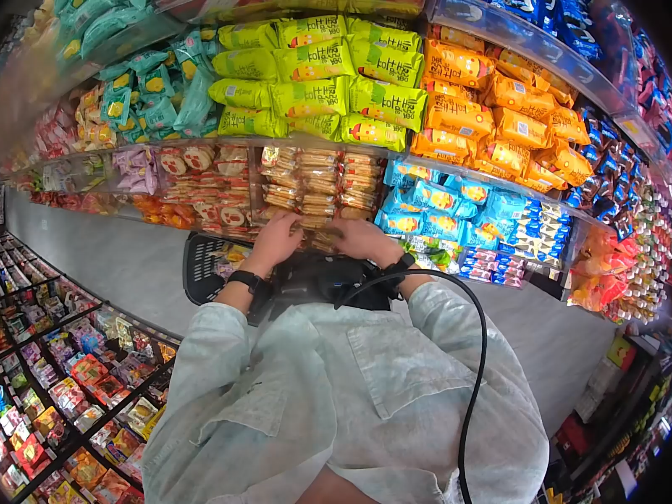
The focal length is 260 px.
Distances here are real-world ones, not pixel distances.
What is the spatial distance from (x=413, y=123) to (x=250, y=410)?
38.9 cm

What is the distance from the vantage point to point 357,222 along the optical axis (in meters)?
0.52

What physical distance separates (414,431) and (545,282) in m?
0.74

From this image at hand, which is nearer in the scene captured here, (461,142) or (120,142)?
(461,142)

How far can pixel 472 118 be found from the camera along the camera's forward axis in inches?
10.11

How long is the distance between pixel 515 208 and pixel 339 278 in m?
0.38

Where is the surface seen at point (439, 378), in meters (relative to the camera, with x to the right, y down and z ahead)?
(0.112, 0.134, 0.237)

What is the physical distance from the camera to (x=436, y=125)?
28.0 centimetres

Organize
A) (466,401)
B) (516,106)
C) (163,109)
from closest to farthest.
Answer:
1. (466,401)
2. (516,106)
3. (163,109)

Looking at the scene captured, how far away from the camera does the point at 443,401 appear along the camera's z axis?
219mm

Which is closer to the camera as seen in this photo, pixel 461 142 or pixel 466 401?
pixel 466 401

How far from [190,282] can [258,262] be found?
0.90 m

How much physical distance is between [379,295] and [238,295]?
0.26 m

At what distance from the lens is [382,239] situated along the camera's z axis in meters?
0.47

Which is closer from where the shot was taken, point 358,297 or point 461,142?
point 461,142

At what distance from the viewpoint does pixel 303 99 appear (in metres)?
0.29

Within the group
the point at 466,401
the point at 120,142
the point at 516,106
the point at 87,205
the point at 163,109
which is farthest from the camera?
the point at 87,205

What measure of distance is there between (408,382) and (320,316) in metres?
0.18

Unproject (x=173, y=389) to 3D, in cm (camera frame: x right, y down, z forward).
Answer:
(-21.1, 18.3, 25.5)

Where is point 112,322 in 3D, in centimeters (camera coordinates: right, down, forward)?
(-188.8, 60.5, 151.3)

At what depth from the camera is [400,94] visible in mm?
263

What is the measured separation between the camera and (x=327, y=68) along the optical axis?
0.26 m

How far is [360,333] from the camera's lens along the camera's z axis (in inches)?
12.96
